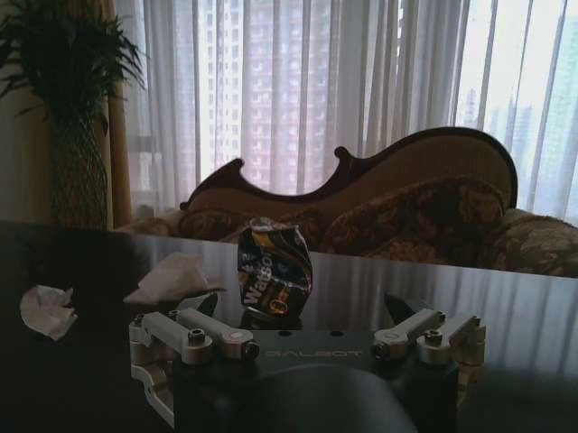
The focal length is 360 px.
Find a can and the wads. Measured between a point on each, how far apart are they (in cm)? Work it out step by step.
Can: at (275, 269), depth ≈ 35.7 cm
Wads: at (47, 308), depth ≈ 34.9 cm
Difference in the image plane ≈ 23.0 cm
Depth difference = 35.7 - 34.9 = 0.8 cm
Total distance = √(difference in the image plane² + depth difference²) = √(23.0² + 0.8²) = 23.0 cm
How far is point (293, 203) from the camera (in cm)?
178.9
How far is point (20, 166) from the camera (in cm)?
248.0
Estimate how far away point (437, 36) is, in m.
2.08
